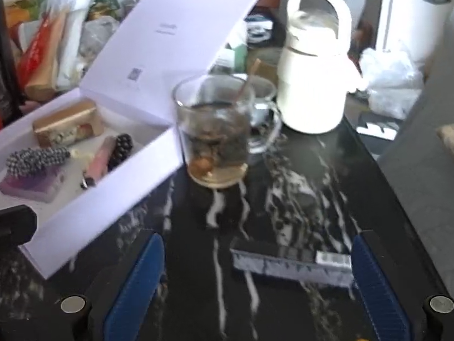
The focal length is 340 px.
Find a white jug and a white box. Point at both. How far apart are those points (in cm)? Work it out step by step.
White jug: pixel (315, 70), depth ≈ 42.8 cm
White box: pixel (173, 35), depth ≈ 46.1 cm
Difference in the image plane ≈ 20.3 cm
Depth difference = 46.1 - 42.8 = 3.3 cm
Total distance = √(difference in the image plane² + depth difference²) = √(20.3² + 3.3²) = 20.6 cm
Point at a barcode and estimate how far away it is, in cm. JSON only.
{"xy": [325, 259], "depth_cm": 28.5}
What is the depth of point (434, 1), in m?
1.823
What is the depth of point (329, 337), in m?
0.249
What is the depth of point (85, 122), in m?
0.448
